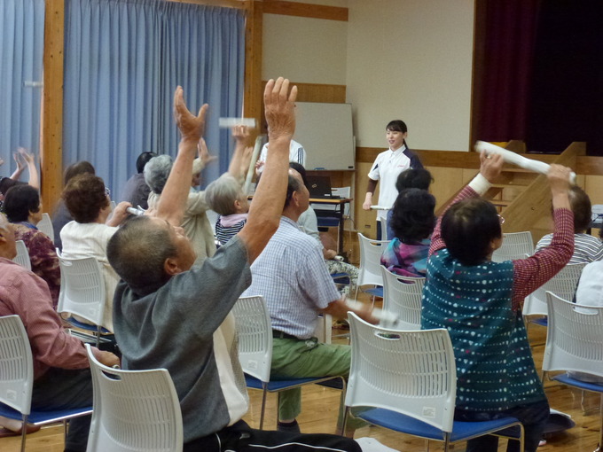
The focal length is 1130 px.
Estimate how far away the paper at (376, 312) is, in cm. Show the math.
Edge pixels: (346, 304), (398, 320)
Physical size ≈ 22.8 cm
Size in pixels = √((398 - 346)² + (320 - 304)²) = 54 px
Depth = focal length · physical size / size in pixels = 1130 · 22.8 / 54 = 477.1 cm
